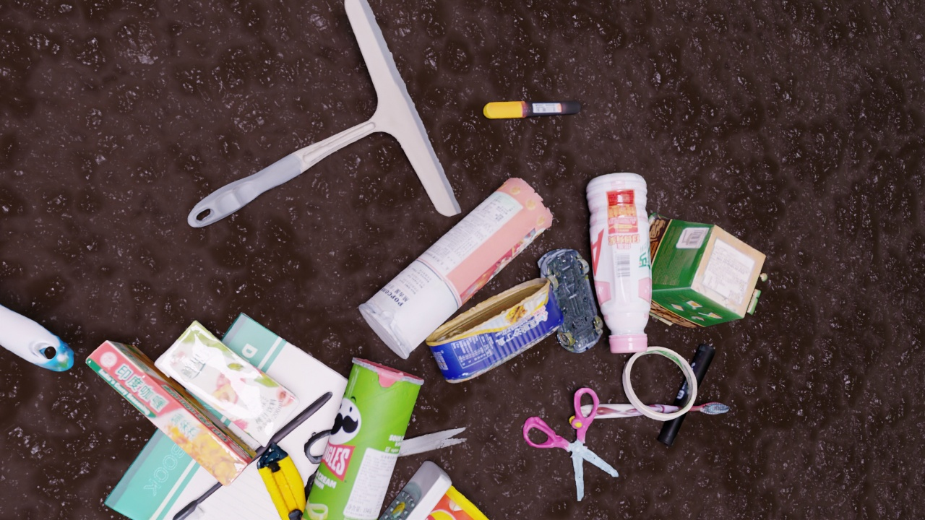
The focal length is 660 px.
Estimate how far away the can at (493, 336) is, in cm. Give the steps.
Edges: (435, 360), (556, 298)
True size across the view ≈ 14.4 cm
Apparent size = √((556 - 435)² + (360 - 298)²) = 136 px
Depth = focal length × true size / apparent size = 660 × 14.4 / 136 = 69.9 cm
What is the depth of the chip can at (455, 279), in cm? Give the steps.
Edges: (378, 335), (537, 193)
True size across the view ≈ 22.1 cm
Apparent size = √((537 - 378)² + (335 - 193)²) = 213 px
Depth = focal length × true size / apparent size = 660 × 22.1 / 213 = 68.5 cm
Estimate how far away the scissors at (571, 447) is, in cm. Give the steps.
Edges: (530, 417), (579, 501)
True size across the view ≈ 11.0 cm
Apparent size = √((579 - 530)² + (501 - 417)²) = 97 px
Depth = focal length × true size / apparent size = 660 × 11.0 / 97 = 74.8 cm
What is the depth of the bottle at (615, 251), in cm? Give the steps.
Edges: (615, 172), (626, 352)
True size across the view ≈ 20.2 cm
Apparent size = √((626 - 615)² + (352 - 172)²) = 180 px
Depth = focal length × true size / apparent size = 660 × 20.2 / 180 = 74.1 cm
